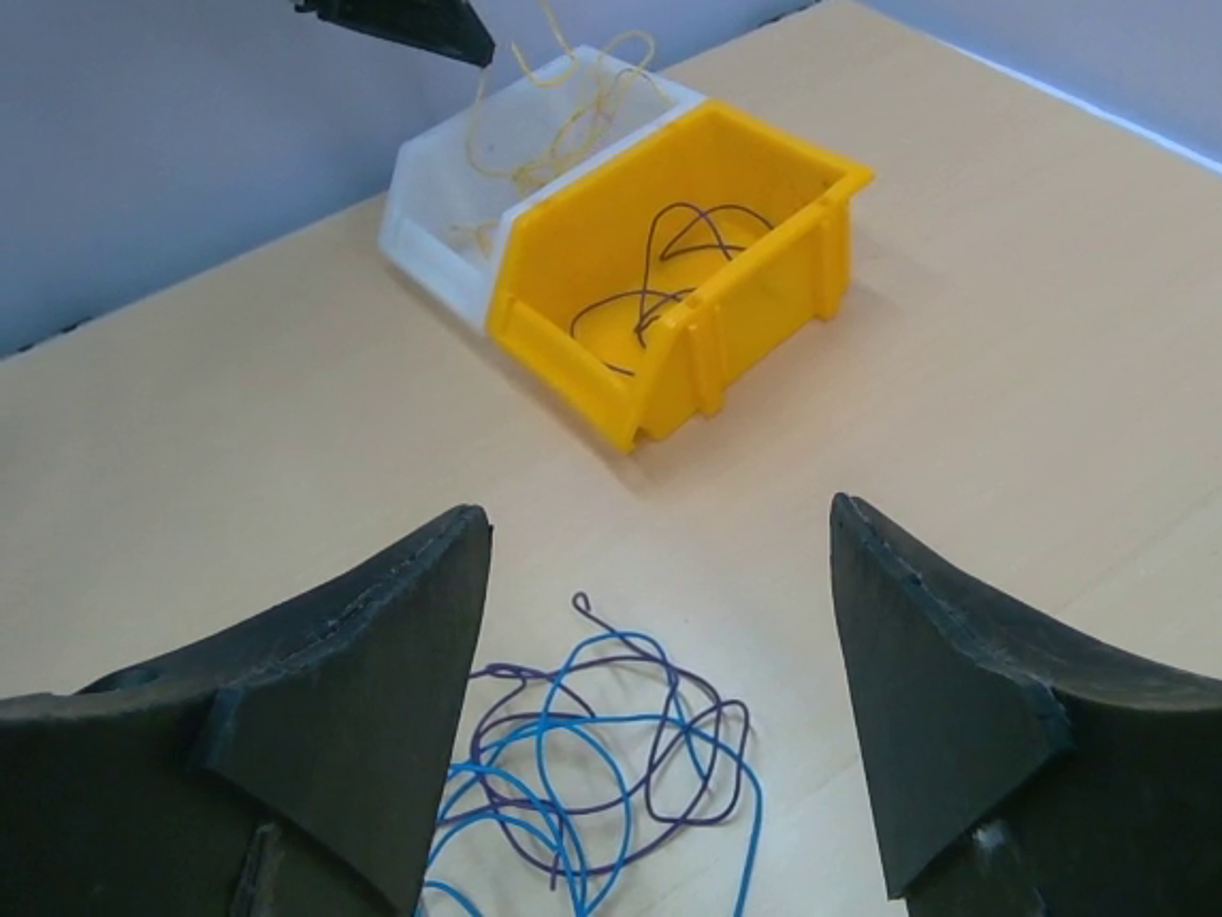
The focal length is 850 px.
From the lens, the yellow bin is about 49.2 cm away.
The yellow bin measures 18.2 cm across.
